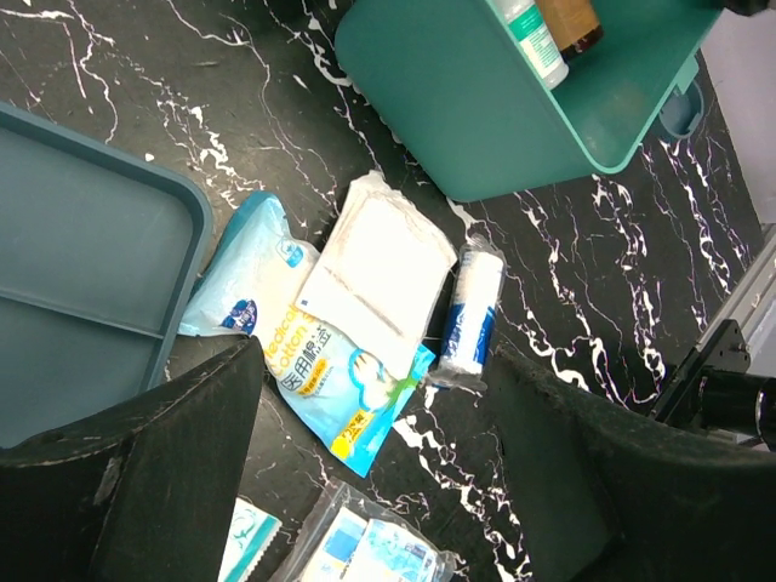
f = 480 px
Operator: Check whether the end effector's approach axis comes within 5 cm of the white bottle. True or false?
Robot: False
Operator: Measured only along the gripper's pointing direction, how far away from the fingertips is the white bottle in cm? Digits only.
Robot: 27.0
